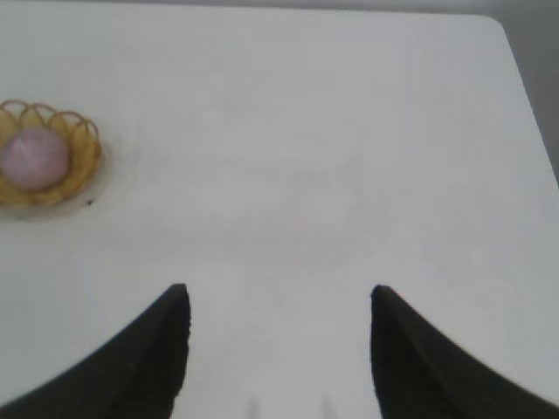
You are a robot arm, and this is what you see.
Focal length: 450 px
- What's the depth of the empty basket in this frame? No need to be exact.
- empty basket not found
- is the camera less than 600mm away from the surface at (x=217, y=323)
Answer yes or no.
- yes
- Q: distance between the basket located at (x=84, y=161) and the surface at (x=150, y=143)? No need to be exact.
- 74mm
